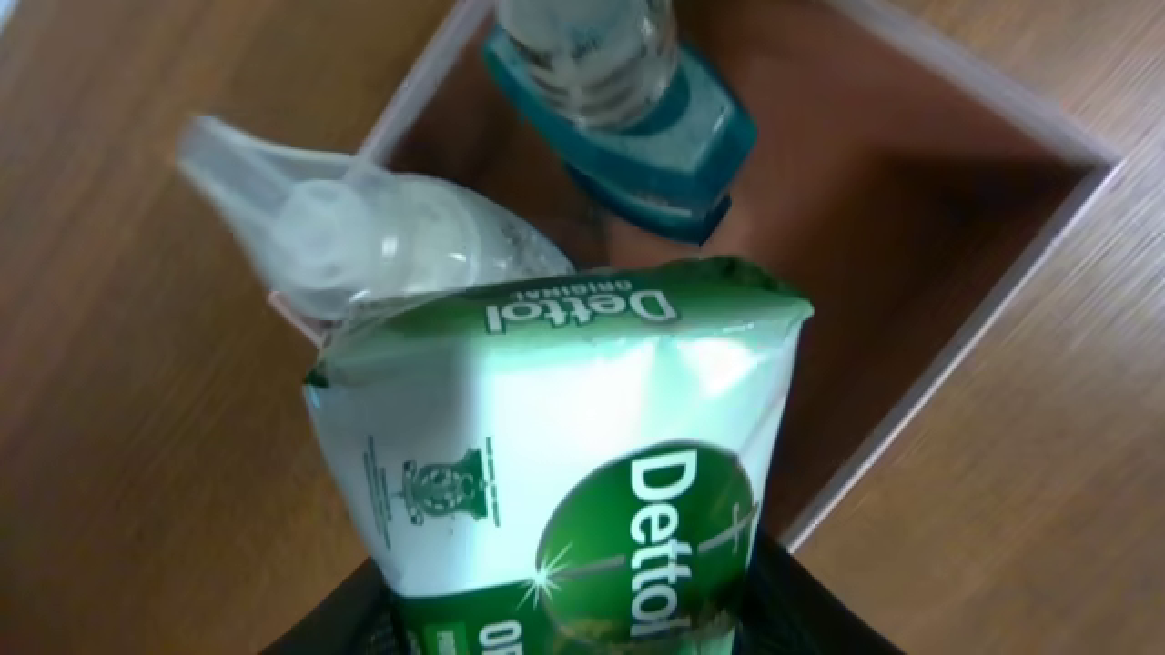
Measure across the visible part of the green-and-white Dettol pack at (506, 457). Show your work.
Physical size ~ 4.7 cm
Edges: (329, 459), (771, 455)
Size in the image = sqrt((771 - 329)**2 + (459 - 455)**2) = 442 px
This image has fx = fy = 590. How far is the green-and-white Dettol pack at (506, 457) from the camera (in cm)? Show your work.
Depth = focal length * physical size / size in the image = 590 * 4.7 / 442 = 6.3 cm
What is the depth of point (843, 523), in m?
0.264
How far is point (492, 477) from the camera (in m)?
0.058
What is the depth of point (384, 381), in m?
0.056
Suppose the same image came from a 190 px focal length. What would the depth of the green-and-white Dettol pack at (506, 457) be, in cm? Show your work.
Depth = focal length * physical size / size in the image = 190 * 4.7 / 442 = 2.0 cm
